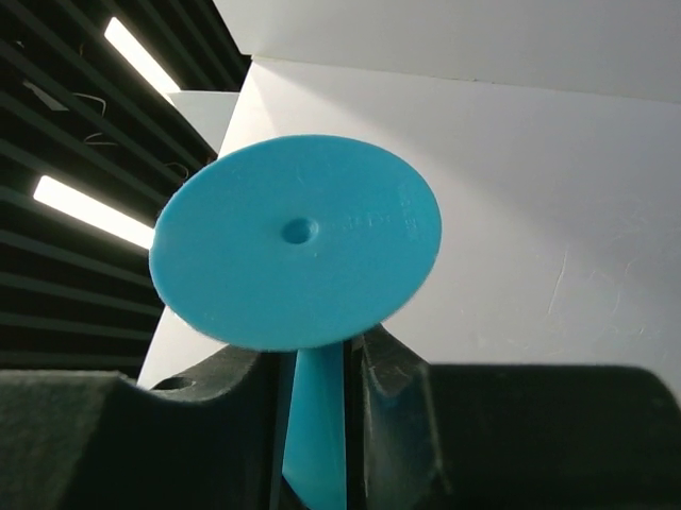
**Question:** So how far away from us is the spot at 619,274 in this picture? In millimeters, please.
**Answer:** Looks like 587 mm.

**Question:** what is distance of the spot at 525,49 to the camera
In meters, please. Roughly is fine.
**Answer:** About 0.62 m from the camera.

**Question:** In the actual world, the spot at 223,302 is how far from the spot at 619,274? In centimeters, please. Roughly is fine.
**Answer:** About 65 cm.

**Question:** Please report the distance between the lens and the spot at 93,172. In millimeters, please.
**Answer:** It's about 1835 mm away.

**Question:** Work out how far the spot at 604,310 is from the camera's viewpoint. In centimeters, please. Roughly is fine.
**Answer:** Close to 58 cm.

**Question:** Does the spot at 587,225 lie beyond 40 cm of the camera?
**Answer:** Yes

